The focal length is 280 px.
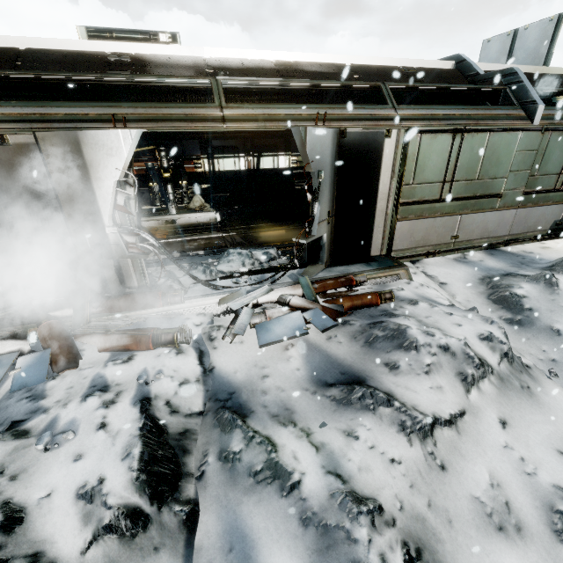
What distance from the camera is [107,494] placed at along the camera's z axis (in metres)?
2.28

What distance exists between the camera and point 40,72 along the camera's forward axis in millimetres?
4586

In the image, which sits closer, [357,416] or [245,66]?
[357,416]

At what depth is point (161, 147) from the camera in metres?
10.4

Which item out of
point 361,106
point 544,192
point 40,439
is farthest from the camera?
point 544,192

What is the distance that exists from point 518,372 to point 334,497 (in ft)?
11.0

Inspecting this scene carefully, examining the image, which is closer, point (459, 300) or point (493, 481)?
point (493, 481)

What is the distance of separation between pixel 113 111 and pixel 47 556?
5.51 metres

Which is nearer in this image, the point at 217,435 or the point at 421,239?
the point at 217,435

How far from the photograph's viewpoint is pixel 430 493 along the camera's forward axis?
2711 millimetres

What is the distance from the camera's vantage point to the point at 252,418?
3.20 meters

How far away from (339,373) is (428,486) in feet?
4.87

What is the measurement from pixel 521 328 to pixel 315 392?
4162 millimetres

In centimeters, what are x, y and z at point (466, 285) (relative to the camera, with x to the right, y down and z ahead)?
(400, 9, 608)

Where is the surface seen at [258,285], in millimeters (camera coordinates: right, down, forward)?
(-457, 78, 5516)

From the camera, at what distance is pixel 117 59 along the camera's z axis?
19.5ft

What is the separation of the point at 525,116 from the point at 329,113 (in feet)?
16.6

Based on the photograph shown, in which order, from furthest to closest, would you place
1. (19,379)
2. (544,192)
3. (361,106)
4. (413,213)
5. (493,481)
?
1. (544,192)
2. (413,213)
3. (361,106)
4. (19,379)
5. (493,481)

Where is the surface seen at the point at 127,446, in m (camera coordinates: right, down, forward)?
(-1.40, 1.50, 2.57)

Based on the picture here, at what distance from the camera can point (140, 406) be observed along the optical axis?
10.00 feet

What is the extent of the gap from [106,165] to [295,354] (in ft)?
12.7

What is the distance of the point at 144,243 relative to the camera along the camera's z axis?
371 inches

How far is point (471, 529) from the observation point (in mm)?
2598
